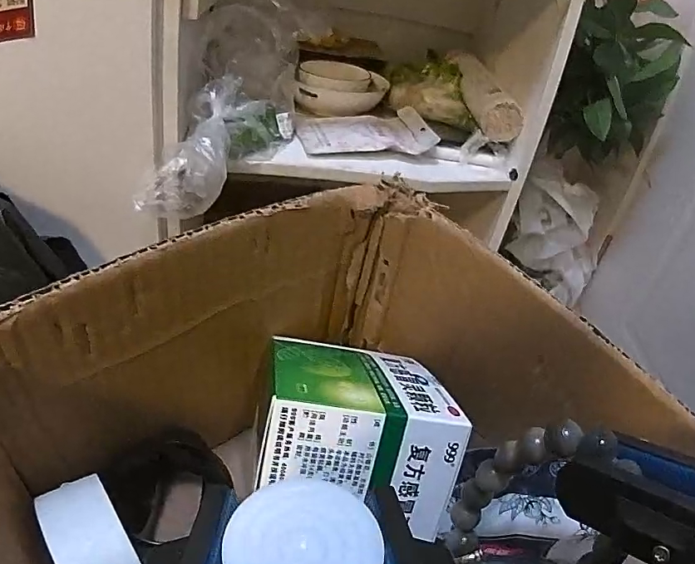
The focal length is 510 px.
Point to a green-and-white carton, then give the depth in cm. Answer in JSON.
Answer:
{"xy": [361, 434], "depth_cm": 17.7}

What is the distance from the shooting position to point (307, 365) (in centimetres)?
21.4

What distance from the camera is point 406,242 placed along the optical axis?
25.3 cm

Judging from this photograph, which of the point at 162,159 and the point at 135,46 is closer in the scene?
the point at 135,46

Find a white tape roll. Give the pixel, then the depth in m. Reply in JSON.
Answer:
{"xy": [86, 542], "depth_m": 0.147}

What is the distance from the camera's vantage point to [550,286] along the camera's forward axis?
3.262ft

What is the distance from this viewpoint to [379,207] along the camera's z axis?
243 mm

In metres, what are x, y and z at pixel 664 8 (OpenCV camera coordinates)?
(0.495, -0.449, 0.603)

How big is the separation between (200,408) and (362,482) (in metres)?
0.103

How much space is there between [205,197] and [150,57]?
0.178 metres

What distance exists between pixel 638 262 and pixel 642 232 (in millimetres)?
58

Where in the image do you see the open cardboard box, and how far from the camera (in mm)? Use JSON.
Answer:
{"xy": [170, 333], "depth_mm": 203}

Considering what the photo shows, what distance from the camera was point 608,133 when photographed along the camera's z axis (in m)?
0.681

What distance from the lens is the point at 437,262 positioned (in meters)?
0.244

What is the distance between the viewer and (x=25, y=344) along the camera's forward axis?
0.152 meters

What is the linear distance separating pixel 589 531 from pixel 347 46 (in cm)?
83.8

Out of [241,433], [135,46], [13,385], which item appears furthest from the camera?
[135,46]

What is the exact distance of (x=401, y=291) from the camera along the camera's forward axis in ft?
0.878

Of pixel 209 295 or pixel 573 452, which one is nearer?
pixel 573 452

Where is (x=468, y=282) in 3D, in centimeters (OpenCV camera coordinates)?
(5.6, -0.1, 23.4)
